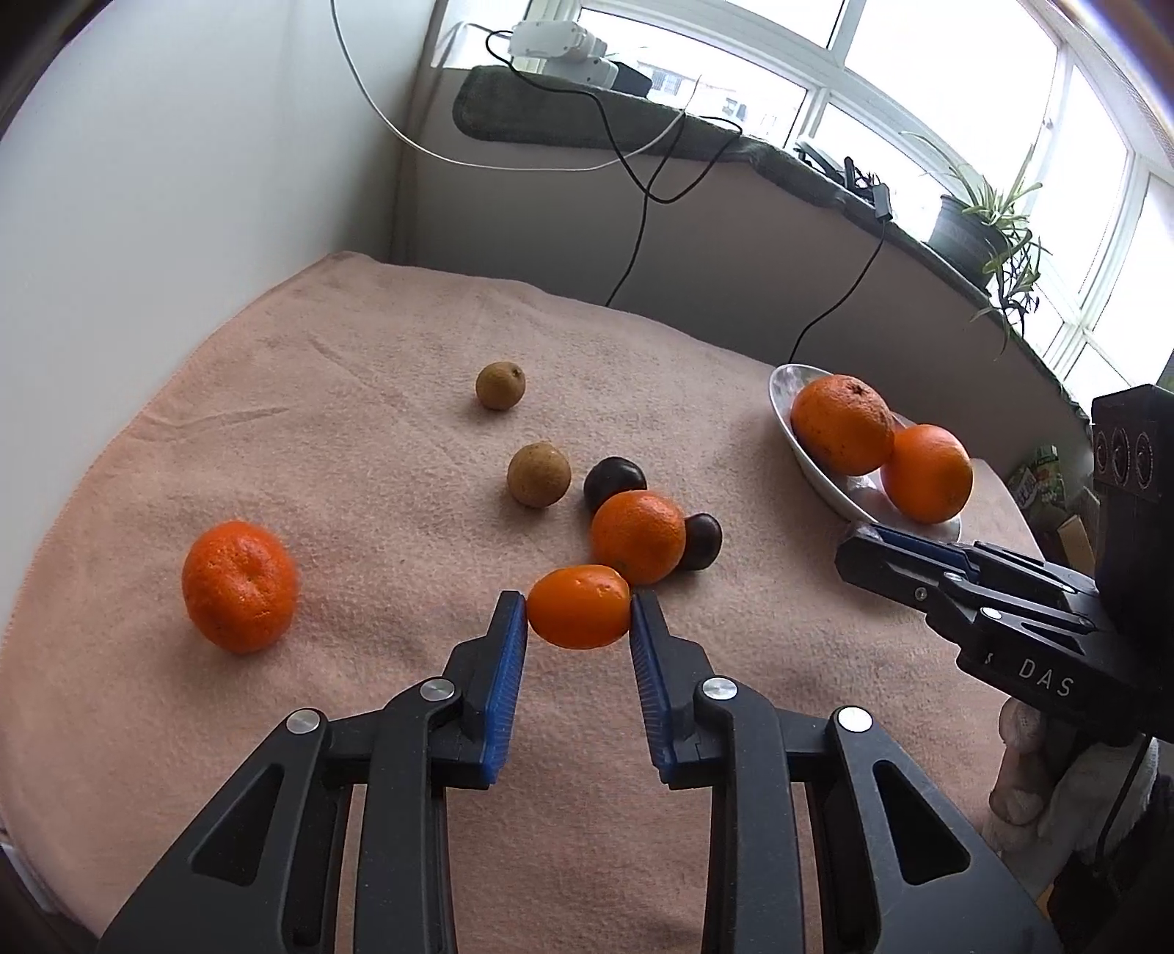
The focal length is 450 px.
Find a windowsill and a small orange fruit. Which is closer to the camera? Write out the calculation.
Windowsill: pixel (495, 107), depth ≈ 32.5 cm
Small orange fruit: pixel (580, 607), depth ≈ 11.1 cm
Compare the depths: 11.1 < 32.5
Answer: small orange fruit
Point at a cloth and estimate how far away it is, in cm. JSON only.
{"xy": [328, 419], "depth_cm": 19.3}
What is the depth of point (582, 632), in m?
0.11
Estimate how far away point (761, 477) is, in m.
0.25
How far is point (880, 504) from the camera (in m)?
0.26
